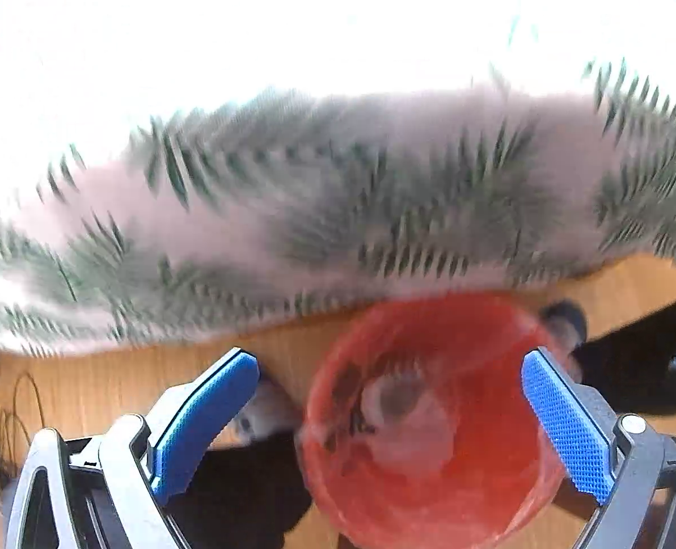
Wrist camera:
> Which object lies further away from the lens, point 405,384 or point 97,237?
point 405,384
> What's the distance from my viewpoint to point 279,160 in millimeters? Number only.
138
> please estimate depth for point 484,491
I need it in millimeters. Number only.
363
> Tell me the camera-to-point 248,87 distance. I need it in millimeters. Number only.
120
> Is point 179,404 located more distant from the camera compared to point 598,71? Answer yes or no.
No
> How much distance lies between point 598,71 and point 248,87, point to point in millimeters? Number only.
171
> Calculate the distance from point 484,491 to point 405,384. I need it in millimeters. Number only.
215
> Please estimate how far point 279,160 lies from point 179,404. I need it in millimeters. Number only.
100
